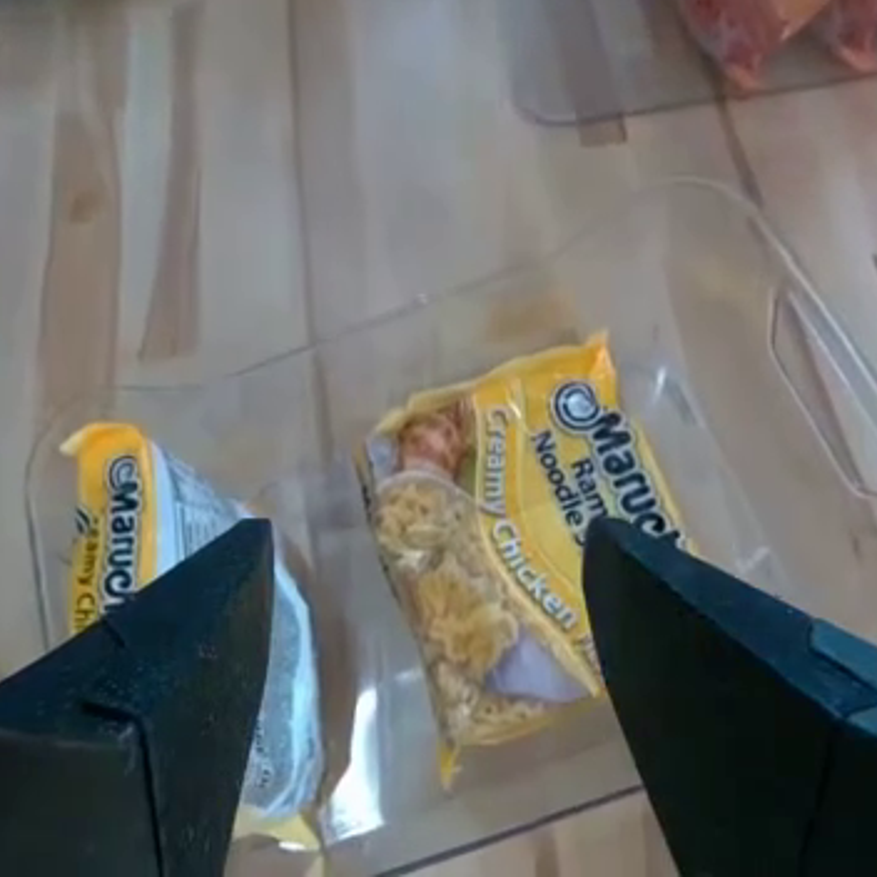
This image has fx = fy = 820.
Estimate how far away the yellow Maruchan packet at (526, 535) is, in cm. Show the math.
Physical size ≈ 12.6 cm
Edges: (480, 380), (577, 703)
Apparent size = sqrt((577 - 480)^2 + (703 - 380)^2) = 337 px
Distance from the camera = focal length * physical size / apparent size = 820 * 12.6 / 337 = 30.7 cm
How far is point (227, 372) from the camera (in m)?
0.387
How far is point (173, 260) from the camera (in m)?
0.417
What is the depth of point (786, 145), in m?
0.383
